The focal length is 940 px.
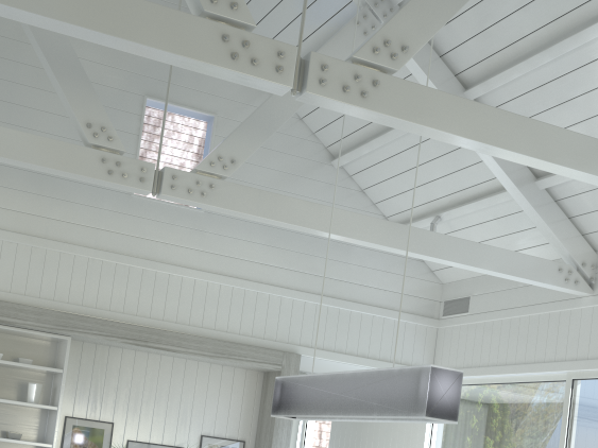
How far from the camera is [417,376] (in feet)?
16.2

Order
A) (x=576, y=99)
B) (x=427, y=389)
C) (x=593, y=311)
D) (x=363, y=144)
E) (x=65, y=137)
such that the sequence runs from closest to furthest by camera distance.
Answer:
(x=427, y=389) < (x=576, y=99) < (x=593, y=311) < (x=65, y=137) < (x=363, y=144)

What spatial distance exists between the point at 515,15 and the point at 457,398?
3.52m

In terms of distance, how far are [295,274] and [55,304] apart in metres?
2.53

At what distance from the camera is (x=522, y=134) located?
5346 mm

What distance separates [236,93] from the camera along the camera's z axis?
984 cm

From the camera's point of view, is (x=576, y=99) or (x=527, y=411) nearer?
(x=576, y=99)

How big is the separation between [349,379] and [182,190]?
2124 millimetres

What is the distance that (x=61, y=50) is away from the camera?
6707mm

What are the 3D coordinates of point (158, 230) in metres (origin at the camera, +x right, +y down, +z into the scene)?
(-1.37, 0.06, 9.20)

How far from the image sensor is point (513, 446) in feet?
29.3

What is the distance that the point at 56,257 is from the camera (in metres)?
8.71

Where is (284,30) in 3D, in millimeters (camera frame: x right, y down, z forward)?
(-158, -1783, 9282)

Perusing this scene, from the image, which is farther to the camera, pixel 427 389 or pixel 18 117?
pixel 18 117

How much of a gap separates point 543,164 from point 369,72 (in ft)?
3.83

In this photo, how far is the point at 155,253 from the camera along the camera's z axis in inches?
360

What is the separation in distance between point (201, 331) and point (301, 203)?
2414mm

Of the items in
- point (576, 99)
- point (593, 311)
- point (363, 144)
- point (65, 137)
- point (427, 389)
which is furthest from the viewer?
point (363, 144)

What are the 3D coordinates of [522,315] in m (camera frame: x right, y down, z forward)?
(2.13, 0.89, 9.21)

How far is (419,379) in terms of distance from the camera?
4914 mm

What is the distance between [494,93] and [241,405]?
3917 mm

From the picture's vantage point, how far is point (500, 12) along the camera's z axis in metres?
7.45

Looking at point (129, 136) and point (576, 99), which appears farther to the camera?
point (129, 136)
